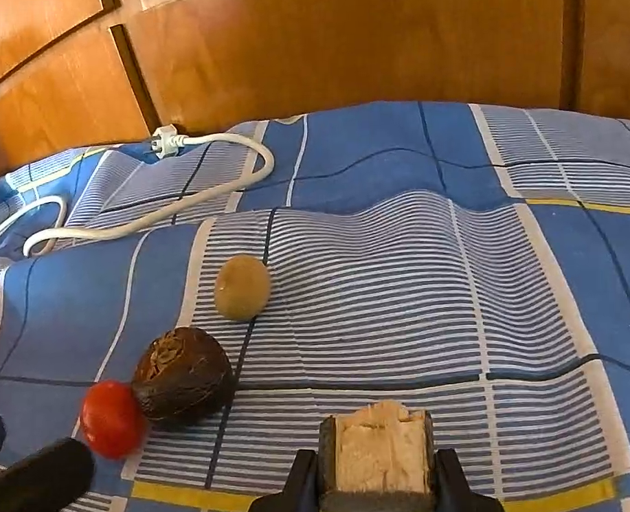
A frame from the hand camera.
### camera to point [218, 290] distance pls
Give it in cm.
17.9

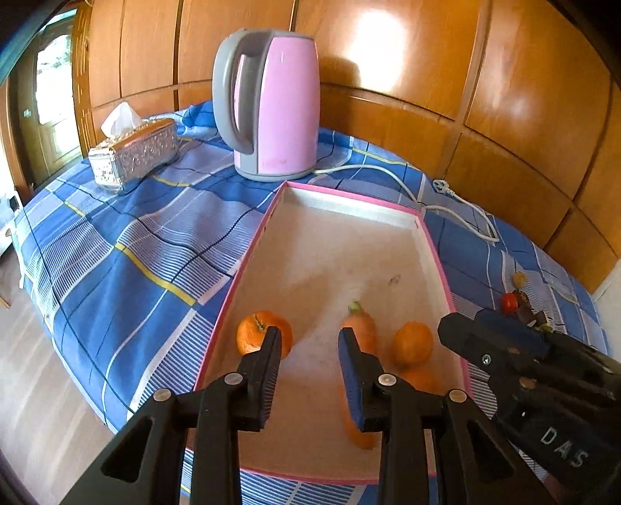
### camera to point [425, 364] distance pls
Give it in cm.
16.3

